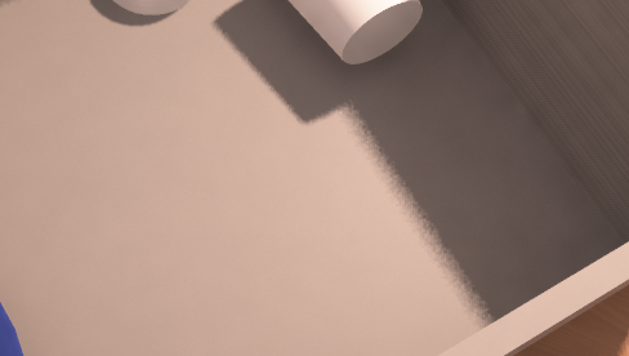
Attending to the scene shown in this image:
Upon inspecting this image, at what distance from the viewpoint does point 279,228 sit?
52.6cm

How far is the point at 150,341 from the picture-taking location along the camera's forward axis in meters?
0.492

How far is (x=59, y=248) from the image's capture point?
1.666 ft

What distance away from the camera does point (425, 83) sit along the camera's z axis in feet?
1.889

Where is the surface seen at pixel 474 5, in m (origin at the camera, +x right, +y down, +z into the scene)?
(0.107, -0.114, 0.569)

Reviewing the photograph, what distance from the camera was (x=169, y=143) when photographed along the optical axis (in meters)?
0.541

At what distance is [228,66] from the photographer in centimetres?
56.7

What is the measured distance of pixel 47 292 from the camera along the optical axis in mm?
497

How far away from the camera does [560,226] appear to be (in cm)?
54.4

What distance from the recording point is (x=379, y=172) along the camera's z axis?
1.794 feet
